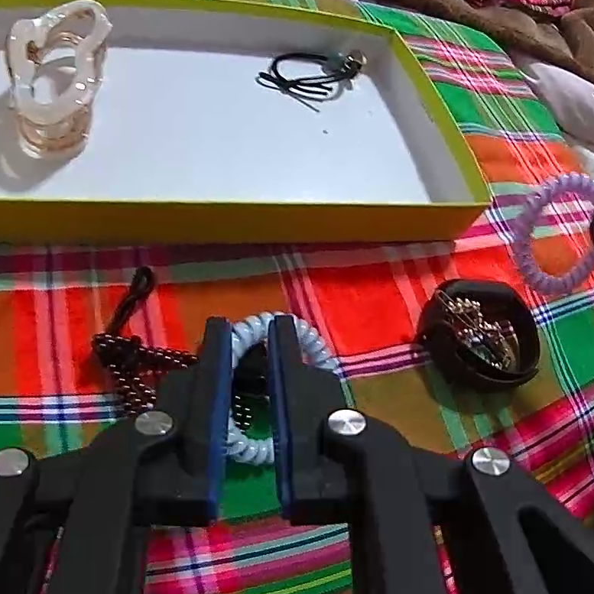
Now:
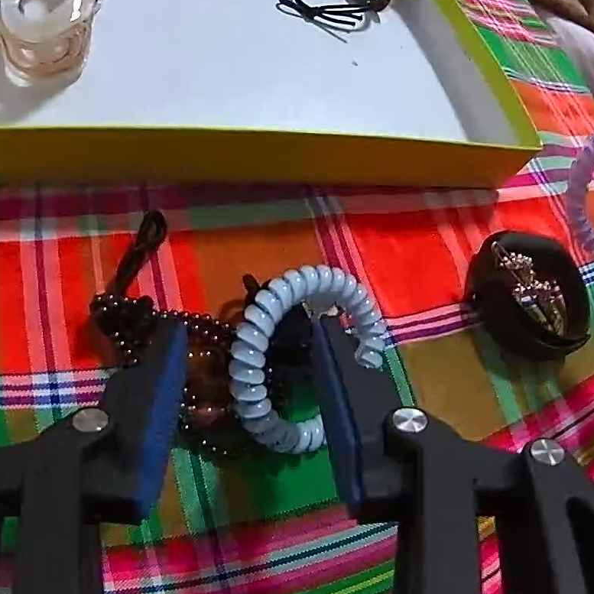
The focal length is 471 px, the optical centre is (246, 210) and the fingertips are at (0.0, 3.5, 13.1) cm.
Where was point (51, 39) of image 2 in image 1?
[59, 121]
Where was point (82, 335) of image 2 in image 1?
[85, 366]
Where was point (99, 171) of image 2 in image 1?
[99, 234]
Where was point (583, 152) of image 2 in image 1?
[526, 206]
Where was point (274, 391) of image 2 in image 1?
[239, 413]
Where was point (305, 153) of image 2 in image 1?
[273, 219]
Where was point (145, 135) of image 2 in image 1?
[136, 208]
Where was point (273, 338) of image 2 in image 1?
[237, 370]
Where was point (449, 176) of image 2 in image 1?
[404, 233]
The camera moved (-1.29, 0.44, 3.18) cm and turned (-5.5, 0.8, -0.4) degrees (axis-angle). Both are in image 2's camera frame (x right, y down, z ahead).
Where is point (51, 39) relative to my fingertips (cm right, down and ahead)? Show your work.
Match in image 1: (59, 121)
Lens distortion: too large to triangulate
Estimated depth ≈ 14.5 cm
Right of the camera ≈ -6.7 cm
Down from the camera ≈ -5.9 cm
Offset = (right, down, depth) - fingertips = (-6.7, -5.9, 14.5) - (0.0, 3.5, 13.1) = (-6.7, -9.4, 1.4) cm
Would closing now pinch that exact spot? no
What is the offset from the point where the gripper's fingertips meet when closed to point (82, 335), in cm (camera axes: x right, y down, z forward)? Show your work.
Match in image 1: (85, 366)
Lens distortion: too large to triangulate
Estimated depth ≈ 12.8 cm
Right of the camera ≈ -4.7 cm
Down from the camera ≈ 3.6 cm
Offset = (right, down, depth) - fingertips = (-4.7, 3.6, 12.8) - (0.0, 3.5, 13.1) = (-4.7, 0.1, -0.3) cm
Would closing now pinch that exact spot? maybe
